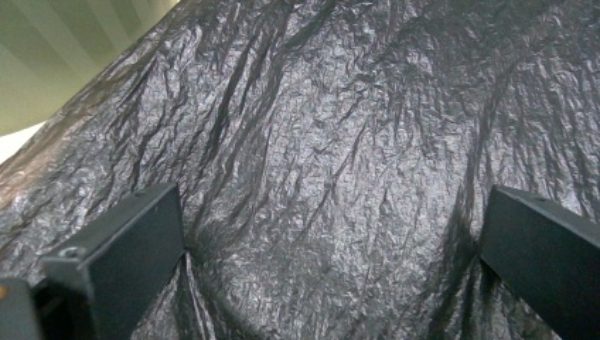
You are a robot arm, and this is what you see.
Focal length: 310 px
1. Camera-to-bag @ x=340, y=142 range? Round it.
Around 13 centimetres
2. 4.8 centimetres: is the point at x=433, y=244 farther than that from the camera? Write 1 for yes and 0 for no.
1
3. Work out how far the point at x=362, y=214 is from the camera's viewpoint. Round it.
Around 12 centimetres
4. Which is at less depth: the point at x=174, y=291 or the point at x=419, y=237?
The point at x=174, y=291
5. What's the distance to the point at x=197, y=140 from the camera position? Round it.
Around 13 centimetres
